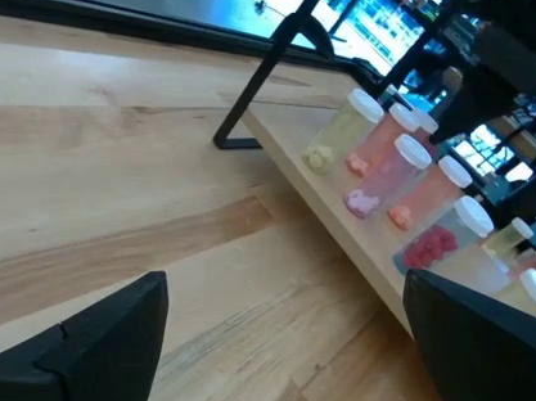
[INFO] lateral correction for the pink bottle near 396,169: right
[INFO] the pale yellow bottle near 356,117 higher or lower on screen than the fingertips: higher
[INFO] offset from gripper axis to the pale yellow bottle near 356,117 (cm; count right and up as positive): (6, 2)
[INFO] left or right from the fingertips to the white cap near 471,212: right
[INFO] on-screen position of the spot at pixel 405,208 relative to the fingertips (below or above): above
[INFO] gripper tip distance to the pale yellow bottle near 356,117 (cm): 20
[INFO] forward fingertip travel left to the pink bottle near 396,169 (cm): 17
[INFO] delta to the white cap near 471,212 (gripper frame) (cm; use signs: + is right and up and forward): (13, -3, 14)
